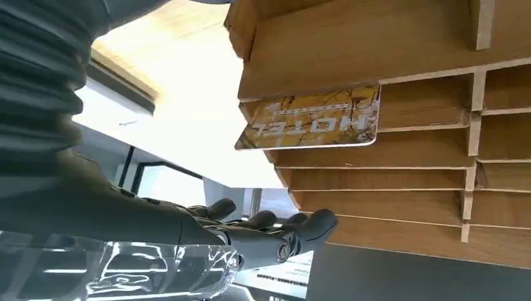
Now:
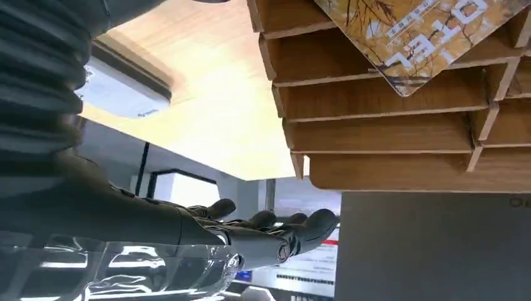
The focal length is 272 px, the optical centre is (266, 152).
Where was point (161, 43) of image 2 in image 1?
[146, 60]
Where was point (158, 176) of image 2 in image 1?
[145, 167]
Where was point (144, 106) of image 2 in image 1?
[126, 117]
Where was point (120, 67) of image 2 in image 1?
[102, 79]
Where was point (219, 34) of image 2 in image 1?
[206, 58]
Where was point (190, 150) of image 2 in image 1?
[174, 156]
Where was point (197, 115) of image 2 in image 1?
[182, 126]
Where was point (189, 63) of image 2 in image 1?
[174, 80]
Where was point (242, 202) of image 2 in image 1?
hidden
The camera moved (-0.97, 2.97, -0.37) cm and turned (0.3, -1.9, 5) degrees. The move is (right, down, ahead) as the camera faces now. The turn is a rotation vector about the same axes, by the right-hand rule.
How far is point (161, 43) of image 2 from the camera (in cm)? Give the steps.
In image 1: (146, 60)
Lens distortion: small
Corrected for the turn = (146, 60) rotated by (-0.3, 1.9, -5) degrees = (149, 73)
Shift in y = 73 - 43 = 30 px
Pixels from centre = 73 - 152 = -79 px
Depth = (focal length * move down - pixels from centre * move ahead) / shift = (272 * 2.97 - (-79) * (-0.37)) / 30 = (807.84 - 29.23) / 30 = 778.61 / 30 = 26.0 cm
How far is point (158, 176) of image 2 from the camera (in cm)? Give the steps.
In image 1: (145, 167)
Lens distortion: small
Corrected for the turn = (145, 167) rotated by (-0.3, 1.9, -5) degrees = (157, 178)
Shift in y = 178 - 176 = 2 px, too small to triangulate
Estimated depth ≈ 365.4 cm
